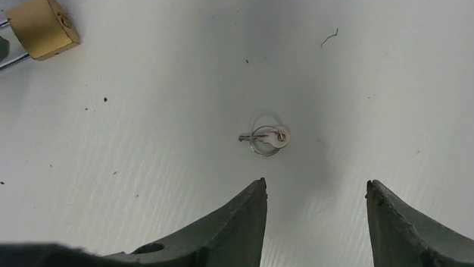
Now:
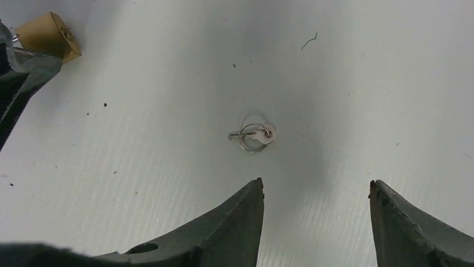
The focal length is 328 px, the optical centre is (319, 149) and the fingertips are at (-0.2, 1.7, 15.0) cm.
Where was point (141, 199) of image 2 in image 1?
[143, 202]
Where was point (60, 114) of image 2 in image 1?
[55, 108]
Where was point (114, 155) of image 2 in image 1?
[114, 154]
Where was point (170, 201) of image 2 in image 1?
[174, 205]
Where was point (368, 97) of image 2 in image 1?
[388, 100]
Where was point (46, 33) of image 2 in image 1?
[41, 19]
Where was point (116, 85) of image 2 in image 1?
[117, 78]
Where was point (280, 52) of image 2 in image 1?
[297, 48]
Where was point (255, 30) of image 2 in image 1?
[271, 23]
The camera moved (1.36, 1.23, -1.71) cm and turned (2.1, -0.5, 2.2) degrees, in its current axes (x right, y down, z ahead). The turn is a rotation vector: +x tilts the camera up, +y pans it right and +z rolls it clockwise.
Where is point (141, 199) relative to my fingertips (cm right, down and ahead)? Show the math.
Same point in image 1: (143, 202)
Lens distortion: small
With the camera's turn undone = (143, 202) rotated by (-2.1, 0.5, -2.2) degrees = (148, 221)
Parallax in y = 221 - 199 = 22 px
Pixels from centre = 221 - 149 = 72 px
Depth = (focal length * move down - pixels from centre * move ahead) / parallax = (328 * 1.23 - 72 * (-1.71)) / 22 = (403.44 - (-123.12)) / 22 = 526.56 / 22 = 23.9 cm
Right of the camera = (x - centre x) * depth / focal length = (141 - 319) * 23.9 / 328 = -13.0 cm
Down from the camera = (y - centre y) * depth / focal length = (199 - 149) * 23.9 / 328 = 3.6 cm
From the fingertips = (right, down, depth) - fingertips = (-13.0, 3.6, 23.9) - (-0.2, 1.7, 15.0) = (-12.8, 1.9, 8.9) cm
Is that point where the fingertips would close? no
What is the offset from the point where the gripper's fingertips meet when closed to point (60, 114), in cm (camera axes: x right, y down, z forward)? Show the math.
Same point in image 1: (55, 108)
Lens distortion: small
With the camera's turn undone = (55, 108) rotated by (-2.1, 0.5, -2.2) degrees = (59, 130)
Parallax in y = 130 - 114 = 16 px
Pixels from centre = 130 - 149 = -19 px
Depth = (focal length * move down - pixels from centre * move ahead) / parallax = (328 * 1.23 - (-19) * (-1.71)) / 16 = (403.44 - 32.49) / 16 = 370.95 / 16 = 23.2 cm
Right of the camera ≈ -18.6 cm
Down from the camera ≈ -2.5 cm
From the fingertips = (right, down, depth) - fingertips = (-18.6, -2.5, 23.2) - (-0.2, 1.7, 15.0) = (-18.4, -4.2, 8.2) cm
Is that point where the fingertips would close? no
